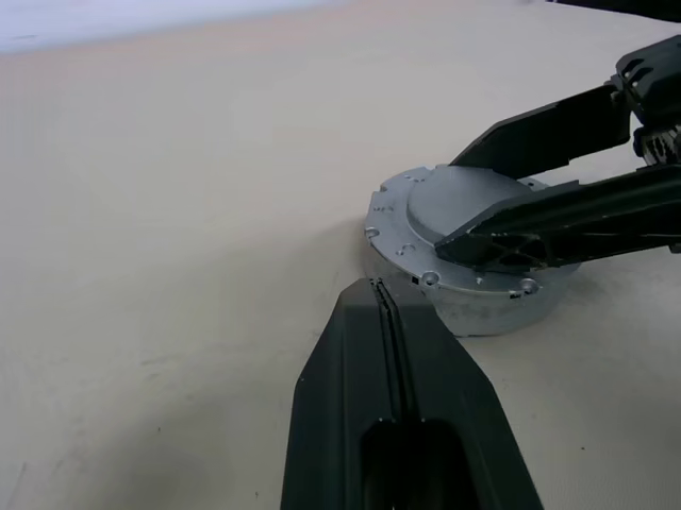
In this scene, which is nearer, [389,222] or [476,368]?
[476,368]

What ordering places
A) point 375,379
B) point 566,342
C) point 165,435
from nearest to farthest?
1. point 375,379
2. point 165,435
3. point 566,342

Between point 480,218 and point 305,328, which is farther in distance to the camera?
point 305,328

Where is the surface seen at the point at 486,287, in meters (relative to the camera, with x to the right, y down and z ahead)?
(0.052, 0.011, 0.148)

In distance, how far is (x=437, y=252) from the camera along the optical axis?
0.158 meters

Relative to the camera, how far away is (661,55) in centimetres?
13.4

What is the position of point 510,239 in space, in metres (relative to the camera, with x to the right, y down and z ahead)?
(0.054, -0.005, 0.132)

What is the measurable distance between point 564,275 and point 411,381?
0.118 metres

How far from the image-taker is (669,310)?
17.3 cm

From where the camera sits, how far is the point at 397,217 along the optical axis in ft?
0.586

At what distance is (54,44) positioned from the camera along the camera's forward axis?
0.448 metres

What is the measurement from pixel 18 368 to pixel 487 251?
177mm

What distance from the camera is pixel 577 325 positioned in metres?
0.168

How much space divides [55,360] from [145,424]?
5.1 cm

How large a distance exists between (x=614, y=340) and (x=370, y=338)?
0.140 metres

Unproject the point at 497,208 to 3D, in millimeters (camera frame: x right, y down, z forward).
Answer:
(51, -15, 136)

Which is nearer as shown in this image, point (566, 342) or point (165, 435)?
point (165, 435)

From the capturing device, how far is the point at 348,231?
216mm

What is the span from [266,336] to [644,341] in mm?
147

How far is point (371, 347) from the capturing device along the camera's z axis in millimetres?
68

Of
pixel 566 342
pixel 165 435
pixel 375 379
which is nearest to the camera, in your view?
pixel 375 379

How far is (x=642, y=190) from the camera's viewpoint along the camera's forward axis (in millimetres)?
115
